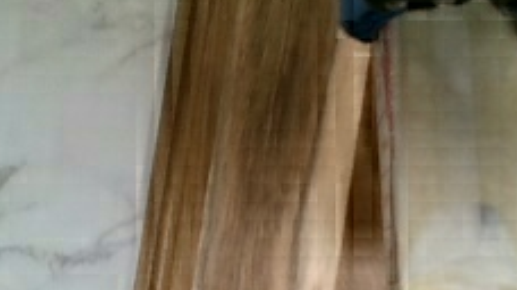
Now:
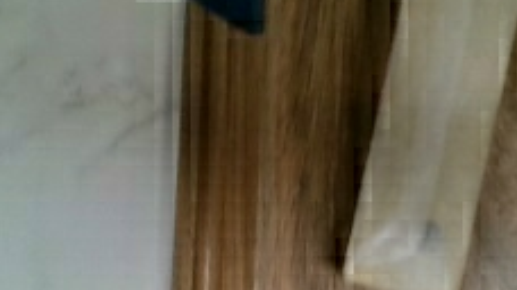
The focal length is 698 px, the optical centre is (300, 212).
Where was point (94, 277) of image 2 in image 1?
[100, 153]
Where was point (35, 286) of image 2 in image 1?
[57, 155]
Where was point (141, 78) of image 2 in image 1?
[149, 12]
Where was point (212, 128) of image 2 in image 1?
[194, 52]
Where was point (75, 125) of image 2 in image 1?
[98, 42]
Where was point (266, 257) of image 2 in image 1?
[221, 147]
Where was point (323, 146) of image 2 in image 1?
[270, 73]
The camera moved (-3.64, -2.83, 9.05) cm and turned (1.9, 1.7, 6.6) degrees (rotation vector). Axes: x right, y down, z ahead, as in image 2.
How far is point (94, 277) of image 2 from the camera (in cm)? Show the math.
Same point in image 1: (100, 153)
Lens distortion: small
With the camera's turn undone = (100, 153) rotated by (-1.9, -1.7, -6.6) degrees = (74, 200)
Parallax in y = 200 - 277 = -77 px
Pixels from centre = 200 - 212 = -12 px
Depth = (focal length · move down - pixels from centre · move ahead) / parallax = (698 · (-2.83) - (-12) · 9.05) / (-77) = (-1975.34 - (-108.6)) / (-77) = -1866.74 / (-77) = 24.2 cm
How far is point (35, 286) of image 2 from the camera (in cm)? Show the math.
Same point in image 1: (57, 155)
Lens distortion: small
With the camera's turn undone = (57, 155) rotated by (-1.9, -1.7, -6.6) degrees = (30, 207)
Parallax in y = 207 - 286 = -79 px
Pixels from centre = 207 - 212 = -5 px
Depth = (focal length · move down - pixels from centre · move ahead) / parallax = (698 · (-2.83) - (-5) · 9.05) / (-79) = (-1975.34 - (-45.25)) / (-79) = -1930.09 / (-79) = 24.4 cm
